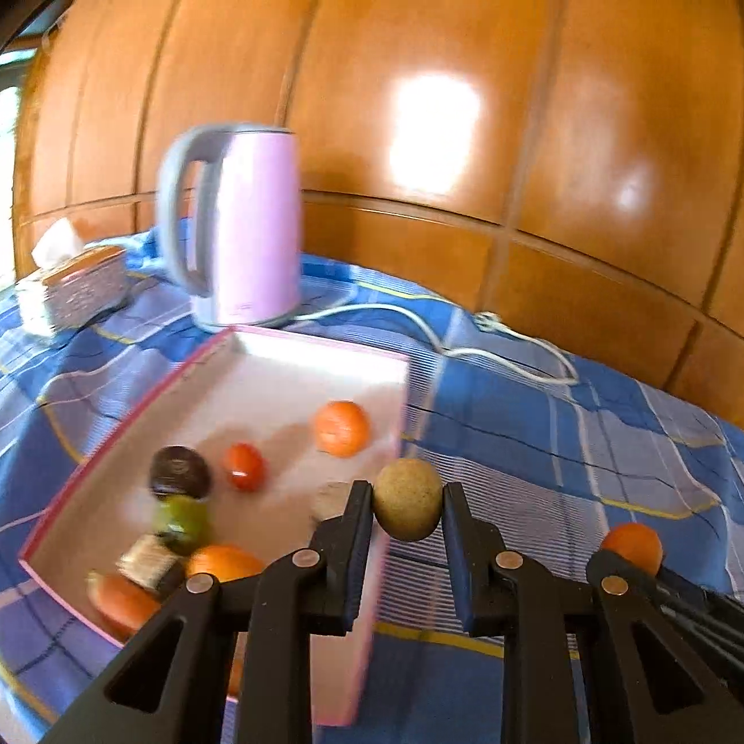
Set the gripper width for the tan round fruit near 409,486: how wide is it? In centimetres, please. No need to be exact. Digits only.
2
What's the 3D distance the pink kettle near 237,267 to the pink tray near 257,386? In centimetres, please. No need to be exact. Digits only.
14
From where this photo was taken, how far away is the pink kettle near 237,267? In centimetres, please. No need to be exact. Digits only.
33
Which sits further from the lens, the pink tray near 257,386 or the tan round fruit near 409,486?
pink tray
